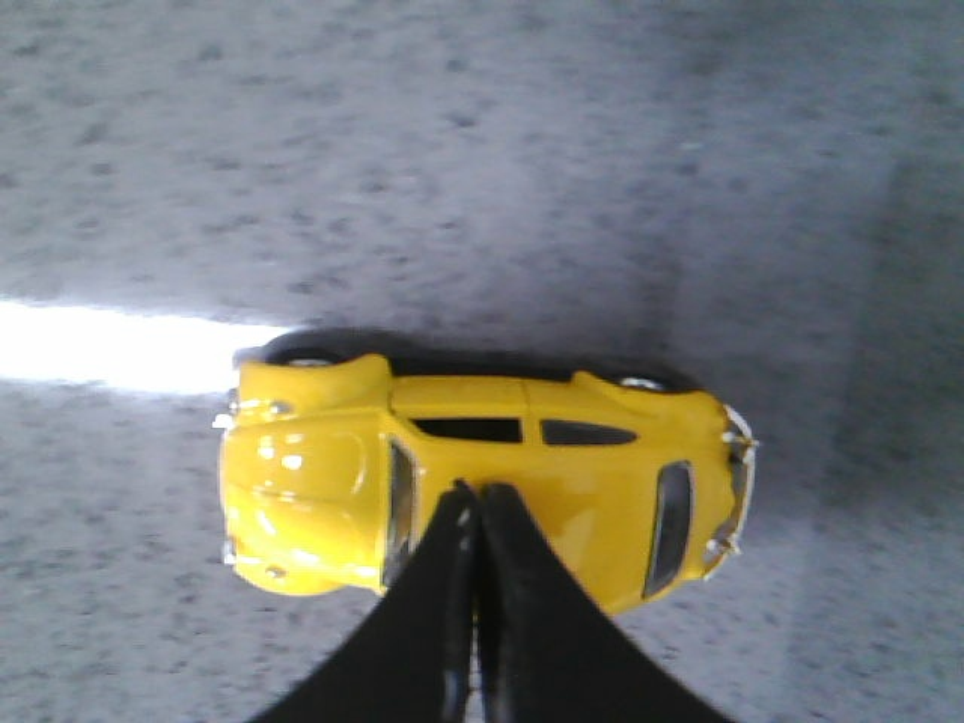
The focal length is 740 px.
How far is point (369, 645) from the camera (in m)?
0.074
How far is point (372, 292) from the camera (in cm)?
14.9
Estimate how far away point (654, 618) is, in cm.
17.1
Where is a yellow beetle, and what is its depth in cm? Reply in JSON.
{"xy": [630, 470], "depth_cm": 13.1}
